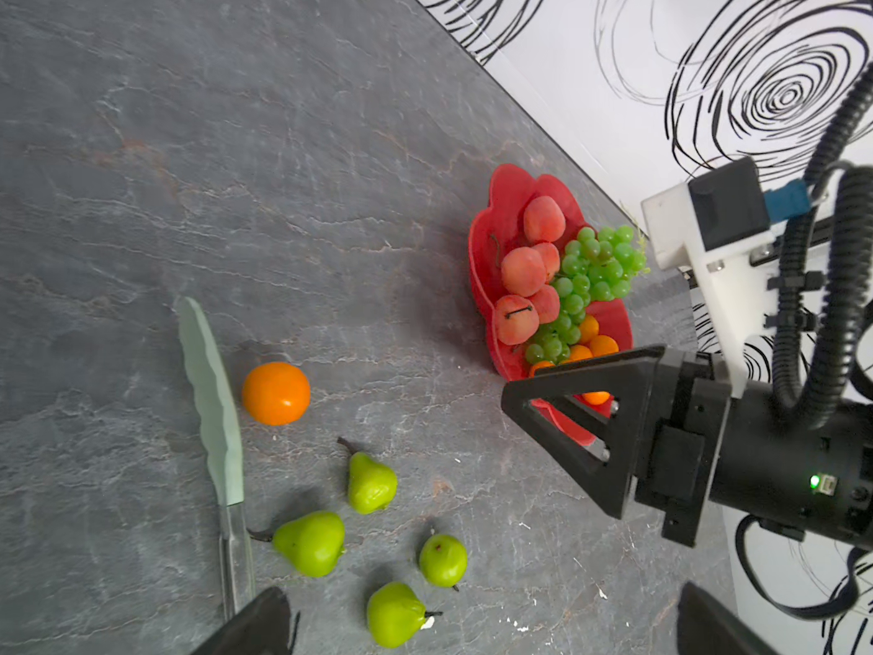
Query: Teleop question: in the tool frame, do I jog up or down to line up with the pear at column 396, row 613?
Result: down
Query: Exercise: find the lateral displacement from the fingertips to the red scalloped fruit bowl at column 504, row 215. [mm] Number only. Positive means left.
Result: -19
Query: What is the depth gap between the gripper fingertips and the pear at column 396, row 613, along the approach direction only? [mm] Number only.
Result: 89
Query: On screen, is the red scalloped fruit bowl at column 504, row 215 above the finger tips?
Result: yes
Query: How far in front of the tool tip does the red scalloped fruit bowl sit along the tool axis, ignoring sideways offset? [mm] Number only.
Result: 357
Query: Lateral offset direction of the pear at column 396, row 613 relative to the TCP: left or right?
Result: left
